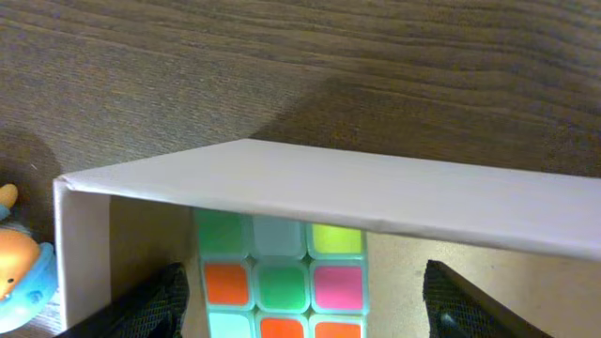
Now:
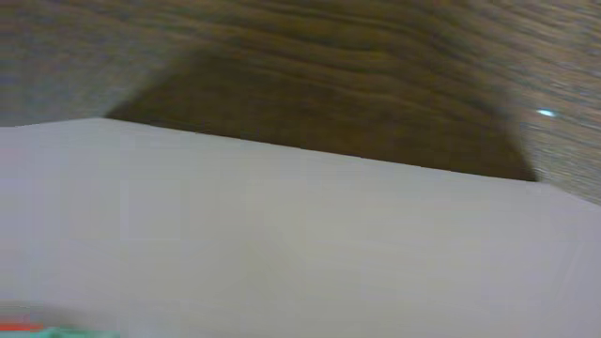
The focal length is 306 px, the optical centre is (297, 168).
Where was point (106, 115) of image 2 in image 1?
[250, 136]
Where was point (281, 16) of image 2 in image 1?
[403, 47]
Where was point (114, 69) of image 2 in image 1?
[259, 99]
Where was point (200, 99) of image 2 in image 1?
[331, 119]
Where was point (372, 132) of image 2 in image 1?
[487, 141]
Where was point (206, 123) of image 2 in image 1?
[335, 139]
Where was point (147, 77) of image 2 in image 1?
[287, 103]
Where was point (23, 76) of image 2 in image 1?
[189, 108]
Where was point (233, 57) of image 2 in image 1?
[360, 83]
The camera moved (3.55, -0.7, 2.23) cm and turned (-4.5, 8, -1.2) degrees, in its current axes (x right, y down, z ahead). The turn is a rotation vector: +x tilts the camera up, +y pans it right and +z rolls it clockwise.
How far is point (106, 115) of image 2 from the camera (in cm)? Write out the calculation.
In image 1: (250, 136)
Lens distortion: small
Corrected for the turn = (250, 136) rotated by (4.5, -8, 1.2) degrees = (205, 108)
Parallax in x = 205 − 106 = 99 px
Pixels from centre = 205 − 297 = -92 px
Depth = (focal length × move right − pixels from centre × move ahead) / parallax = (306 × 3.55 − (-92) × 2.23) / 99 = (1086.3 − (-205.16)) / 99 = 1291.46 / 99 = 13.0 cm
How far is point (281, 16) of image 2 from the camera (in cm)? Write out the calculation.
In image 1: (403, 47)
Lens distortion: small
Corrected for the turn = (403, 47) rotated by (4.5, -8, 1.2) degrees = (362, 25)
Parallax in x = 362 − 281 = 81 px
Pixels from centre = 362 − 297 = 65 px
Depth = (focal length × move right − pixels from centre × move ahead) / parallax = (306 × 3.55 − 65 × 2.23) / 81 = (1086.3 − 144.95) / 81 = 941.35 / 81 = 11.6 cm
